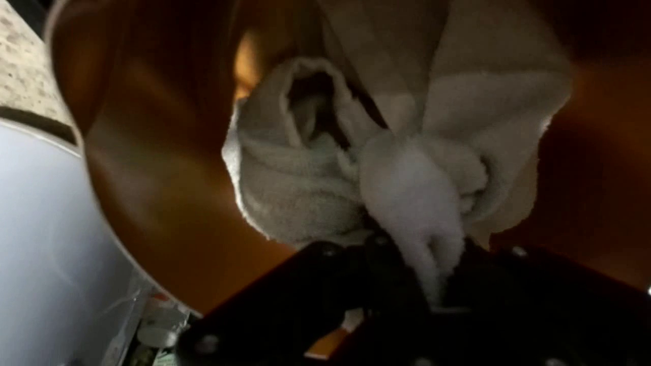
Along the camera's viewing axis, the point at (74, 269) is 0.270 m out.
In camera coordinates, the point at (226, 226) has a depth of 0.213 m.
The Euclidean distance from the point at (74, 269) to the point at (226, 226) measures 0.143 m.
The picture puts the point at (458, 58) at a depth of 0.146 m.
